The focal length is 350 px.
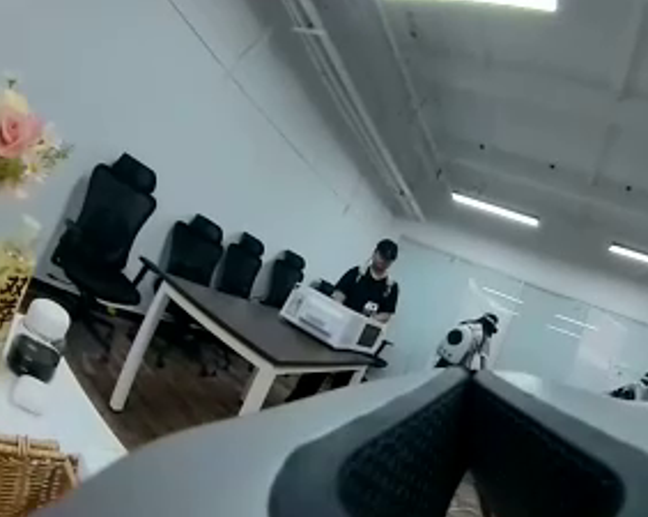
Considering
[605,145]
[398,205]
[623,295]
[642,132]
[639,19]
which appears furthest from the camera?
[398,205]

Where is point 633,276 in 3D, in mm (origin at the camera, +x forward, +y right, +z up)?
(3664, 4288, -431)

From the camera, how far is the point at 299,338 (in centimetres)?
197.7

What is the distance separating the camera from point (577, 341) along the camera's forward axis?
3.842 metres

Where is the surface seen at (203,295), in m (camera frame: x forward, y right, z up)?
(1.801, -0.586, -0.181)

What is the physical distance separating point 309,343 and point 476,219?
4.096m

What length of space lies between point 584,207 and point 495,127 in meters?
1.799

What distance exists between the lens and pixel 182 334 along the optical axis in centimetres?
307.7

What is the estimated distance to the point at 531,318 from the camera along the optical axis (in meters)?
4.247

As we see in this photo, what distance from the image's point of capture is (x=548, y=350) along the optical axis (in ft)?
13.143

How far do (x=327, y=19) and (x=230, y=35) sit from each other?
36.98 inches

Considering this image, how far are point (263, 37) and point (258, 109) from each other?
618 millimetres

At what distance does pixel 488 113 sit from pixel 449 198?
200.6 centimetres

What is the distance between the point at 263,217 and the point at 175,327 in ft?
4.297

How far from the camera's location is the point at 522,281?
445.2cm

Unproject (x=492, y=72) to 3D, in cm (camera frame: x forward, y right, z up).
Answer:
(291.7, 160.0, 191.1)

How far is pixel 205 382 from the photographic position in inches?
105.91

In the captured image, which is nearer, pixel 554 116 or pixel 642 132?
pixel 642 132

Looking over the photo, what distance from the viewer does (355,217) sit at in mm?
4898

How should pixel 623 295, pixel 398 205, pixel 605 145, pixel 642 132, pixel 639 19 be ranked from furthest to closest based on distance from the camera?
pixel 398 205 > pixel 623 295 > pixel 605 145 > pixel 642 132 > pixel 639 19

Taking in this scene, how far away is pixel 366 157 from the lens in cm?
456.5

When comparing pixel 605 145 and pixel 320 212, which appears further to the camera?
pixel 320 212

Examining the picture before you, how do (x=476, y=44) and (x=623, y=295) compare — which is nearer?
(x=476, y=44)
